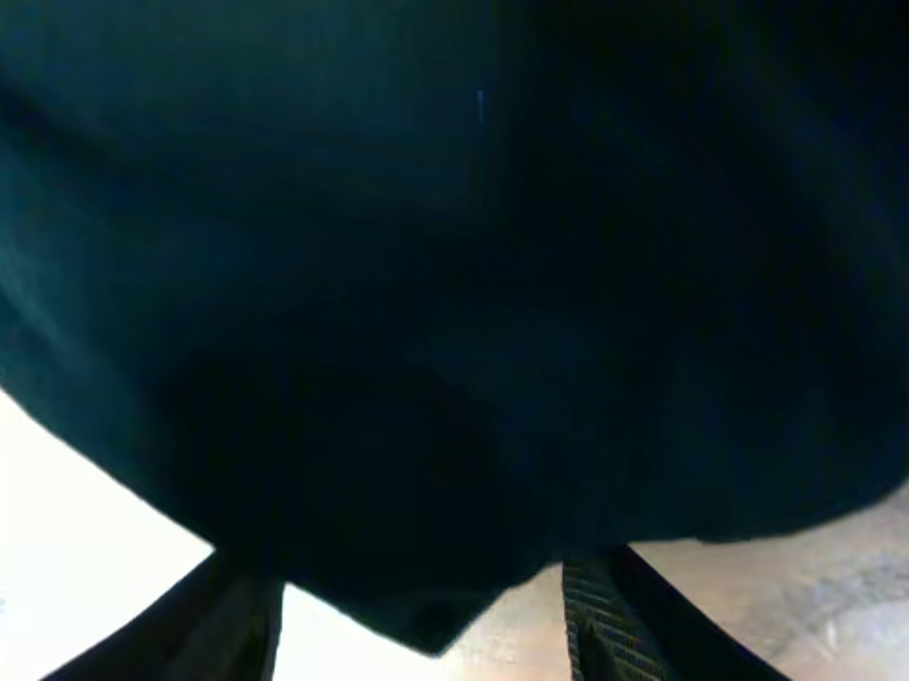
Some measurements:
The black garment at [495, 286] lies to the gripper's right.
From the viewpoint of this photo, the black garment at [495, 286] is 9 centimeters away.
